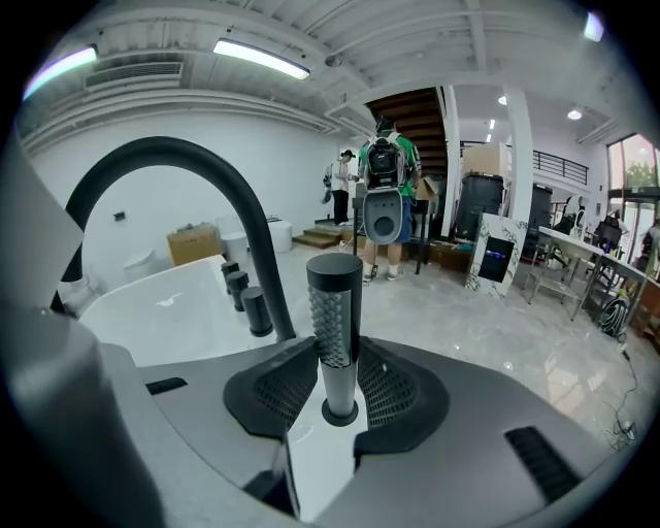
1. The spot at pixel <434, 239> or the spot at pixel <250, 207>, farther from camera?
The spot at pixel <434, 239>
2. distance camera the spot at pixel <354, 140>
Roughly 3.98 m
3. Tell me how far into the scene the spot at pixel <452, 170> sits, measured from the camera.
Roughly 1.70 m
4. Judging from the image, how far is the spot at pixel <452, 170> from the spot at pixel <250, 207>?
Roughly 2.63 m
